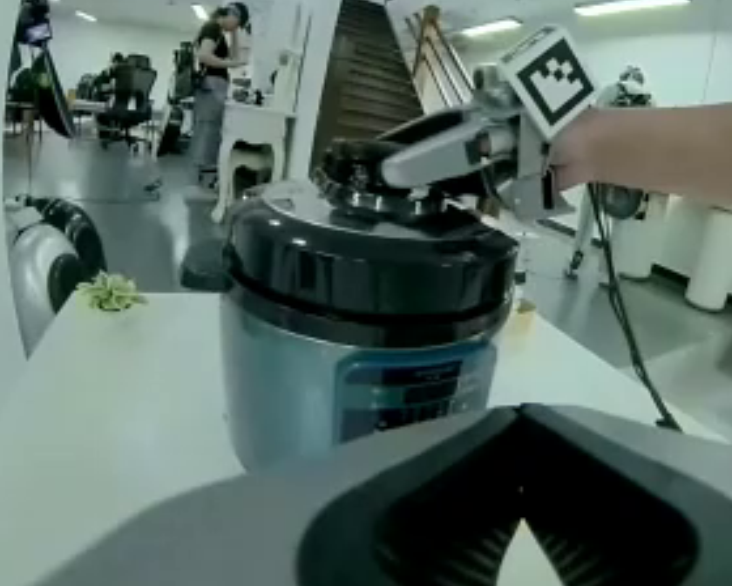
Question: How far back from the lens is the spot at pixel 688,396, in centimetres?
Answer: 164.9cm

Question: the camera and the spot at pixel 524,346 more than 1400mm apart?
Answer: No

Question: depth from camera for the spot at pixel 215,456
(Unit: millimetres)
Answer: 396mm

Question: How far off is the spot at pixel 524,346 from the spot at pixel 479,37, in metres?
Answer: 5.454m

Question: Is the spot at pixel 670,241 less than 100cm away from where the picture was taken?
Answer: No

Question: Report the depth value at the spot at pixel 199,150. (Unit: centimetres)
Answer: 282.7cm

